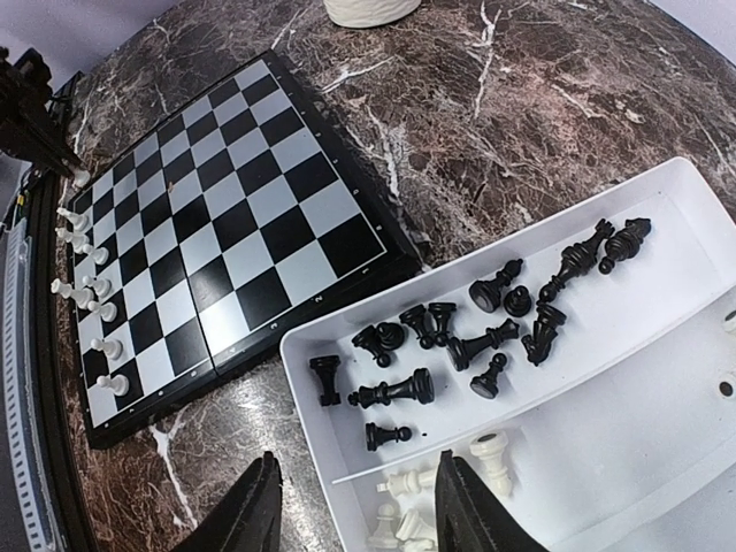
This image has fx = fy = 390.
Question: Find the real distance, not the image one, between the point at (219, 489) and the point at (109, 79). Give it in centimeters.
Answer: That's roughly 60.6 centimeters.

Question: Find the real distance, not the image one, between the point at (43, 158) and the point at (568, 250). Give it in centimeters.
Answer: That's roughly 38.0 centimeters.

Question: Find the real distance, not the image one, between the point at (347, 29) and the point at (131, 70). Give it in centimeters.
Answer: That's roughly 35.6 centimeters.

Question: How far back from the lens is the point at (131, 70), in centimeters?
Answer: I'd estimate 46.9 centimeters.

